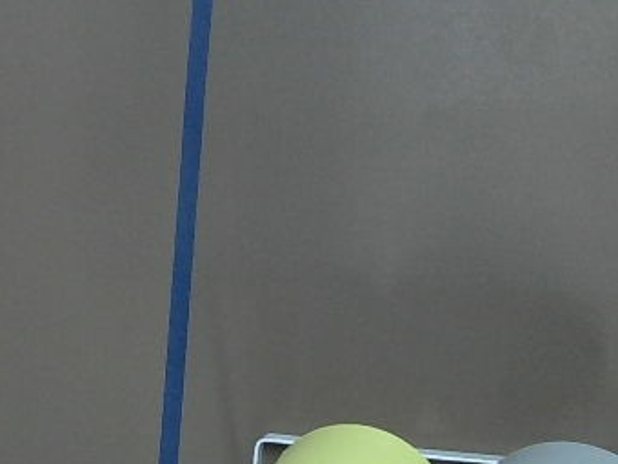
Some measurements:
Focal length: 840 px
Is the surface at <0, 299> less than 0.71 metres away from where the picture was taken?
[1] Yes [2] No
1
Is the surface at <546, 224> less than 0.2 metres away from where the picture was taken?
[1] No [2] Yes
1
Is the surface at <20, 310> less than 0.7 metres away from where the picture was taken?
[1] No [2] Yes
2
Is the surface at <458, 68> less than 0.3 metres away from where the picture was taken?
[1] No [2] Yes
1
